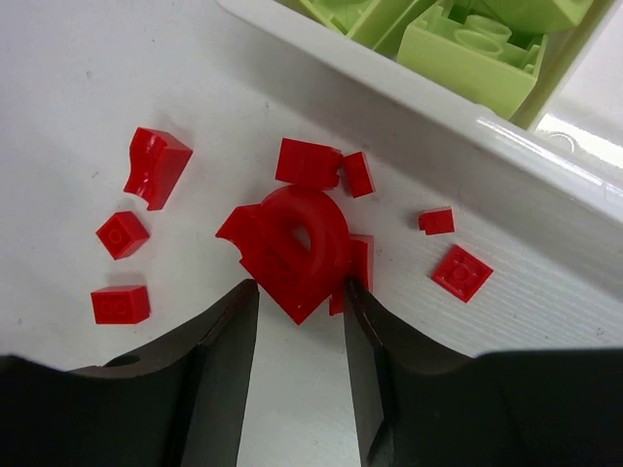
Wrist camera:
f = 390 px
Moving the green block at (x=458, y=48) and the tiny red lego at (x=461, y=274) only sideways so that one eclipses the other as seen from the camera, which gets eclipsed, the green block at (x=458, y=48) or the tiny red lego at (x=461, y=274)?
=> the tiny red lego
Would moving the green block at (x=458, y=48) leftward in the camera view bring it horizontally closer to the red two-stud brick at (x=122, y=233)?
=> yes
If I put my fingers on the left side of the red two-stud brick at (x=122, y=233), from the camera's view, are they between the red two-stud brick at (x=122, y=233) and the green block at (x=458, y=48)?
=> no
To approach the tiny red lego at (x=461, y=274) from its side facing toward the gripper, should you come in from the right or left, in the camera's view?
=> left
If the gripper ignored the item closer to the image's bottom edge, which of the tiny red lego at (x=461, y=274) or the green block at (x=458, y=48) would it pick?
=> the green block
